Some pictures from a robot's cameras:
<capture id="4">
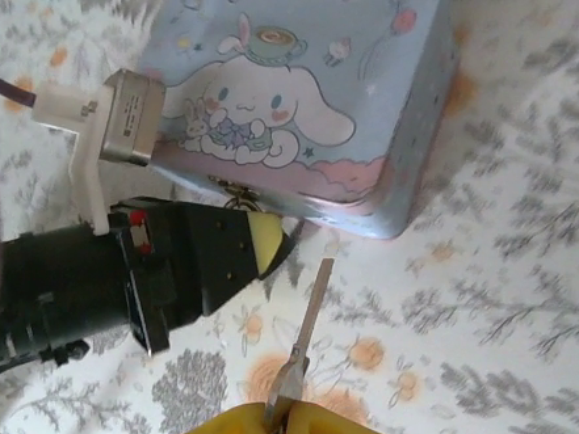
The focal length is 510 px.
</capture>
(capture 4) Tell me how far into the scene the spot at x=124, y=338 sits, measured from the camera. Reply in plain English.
Somewhere near 35.2 cm.
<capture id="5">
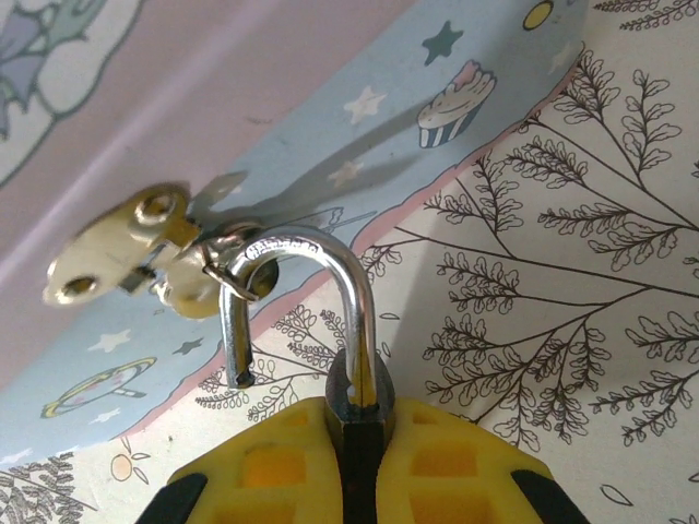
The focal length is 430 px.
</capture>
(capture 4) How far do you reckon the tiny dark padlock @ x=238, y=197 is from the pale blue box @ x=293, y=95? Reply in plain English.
Approximately 6.9 cm.
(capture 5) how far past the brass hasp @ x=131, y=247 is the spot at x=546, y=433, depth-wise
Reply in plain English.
Around 2.8 cm, I think.
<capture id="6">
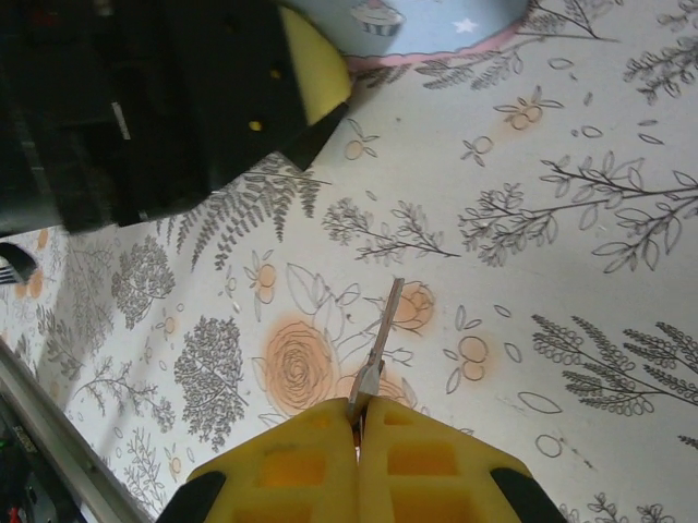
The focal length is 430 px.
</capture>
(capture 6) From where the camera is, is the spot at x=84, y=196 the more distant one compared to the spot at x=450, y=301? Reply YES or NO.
NO.
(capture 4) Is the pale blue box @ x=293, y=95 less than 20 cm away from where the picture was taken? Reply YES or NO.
NO.
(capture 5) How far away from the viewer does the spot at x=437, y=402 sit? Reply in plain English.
About 9.9 cm.
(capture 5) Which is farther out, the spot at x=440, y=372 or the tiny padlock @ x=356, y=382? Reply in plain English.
The spot at x=440, y=372, by depth.
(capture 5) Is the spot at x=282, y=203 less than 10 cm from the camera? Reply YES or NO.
YES.
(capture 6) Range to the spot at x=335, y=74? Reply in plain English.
That's 14.7 cm.
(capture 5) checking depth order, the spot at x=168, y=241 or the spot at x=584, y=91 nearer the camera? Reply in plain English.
Going with the spot at x=168, y=241.
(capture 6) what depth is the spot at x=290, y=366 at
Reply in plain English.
That's 17.5 cm.
